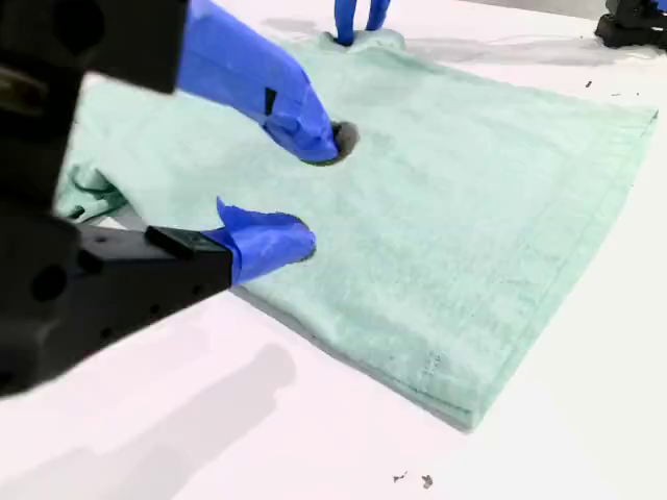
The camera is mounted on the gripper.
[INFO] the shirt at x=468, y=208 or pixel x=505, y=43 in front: the shirt at x=468, y=208
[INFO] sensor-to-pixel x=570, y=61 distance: 0.430 meters
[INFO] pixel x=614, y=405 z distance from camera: 0.179 meters
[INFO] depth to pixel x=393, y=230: 0.254 meters
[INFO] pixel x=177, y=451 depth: 0.173 meters
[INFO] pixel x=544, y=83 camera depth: 0.395 meters
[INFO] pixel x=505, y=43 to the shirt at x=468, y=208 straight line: 0.324 meters
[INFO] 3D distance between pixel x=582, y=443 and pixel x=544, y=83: 0.348 meters
